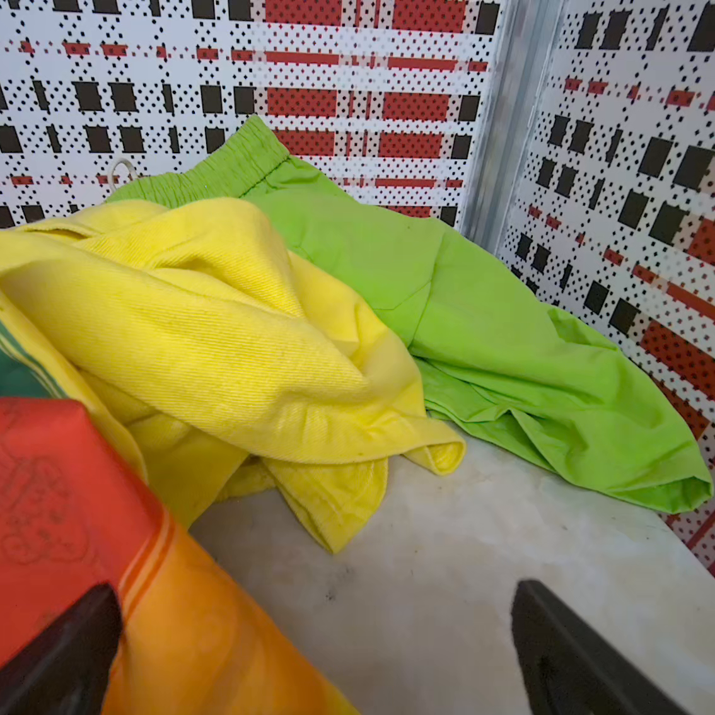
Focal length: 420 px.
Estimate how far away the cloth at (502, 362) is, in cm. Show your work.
Actual size ≈ 44.0 cm
Edges: (202, 162), (707, 498)
Size in the image = sqrt((707 - 202)^2 + (498 - 162)^2) = 607 px
Distance = focal length * actual size / size in the image = 420 * 44.0 / 607 = 30.4 cm
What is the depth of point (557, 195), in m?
0.391
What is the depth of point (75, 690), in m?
0.078
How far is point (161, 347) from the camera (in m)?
0.164
